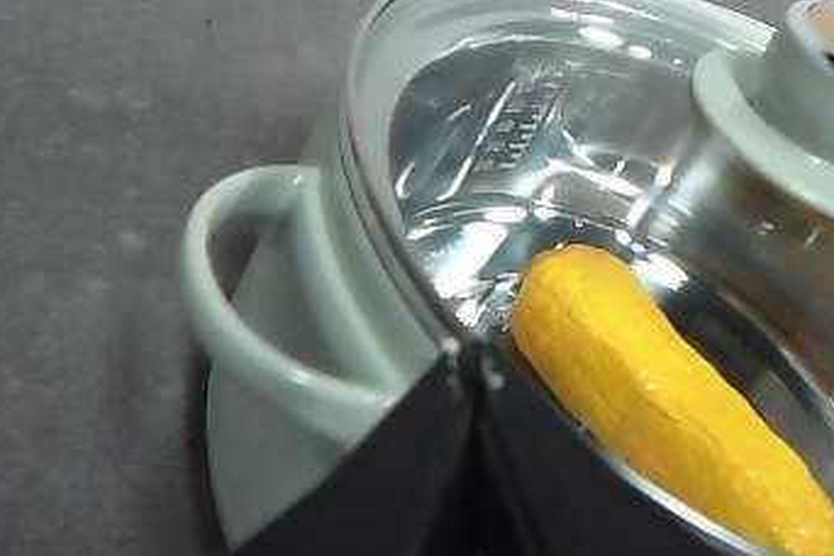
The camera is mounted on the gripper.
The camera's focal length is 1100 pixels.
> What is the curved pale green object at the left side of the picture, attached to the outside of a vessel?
A looped handle
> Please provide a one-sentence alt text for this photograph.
A yellow, elongated food-like item lies in a shiny metal vessel beside pale green dishware, with dark gripper fingers in the foreground.
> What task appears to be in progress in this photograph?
A gripper appears to be placing a yellow, elongated item into a shiny metal vessel or removing it from there.
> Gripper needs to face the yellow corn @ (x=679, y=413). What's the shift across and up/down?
5.8 cm to the right and 10.3 cm down to line up with the yellow corn @ (x=679, y=413).
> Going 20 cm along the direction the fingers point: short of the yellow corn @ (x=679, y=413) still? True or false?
false
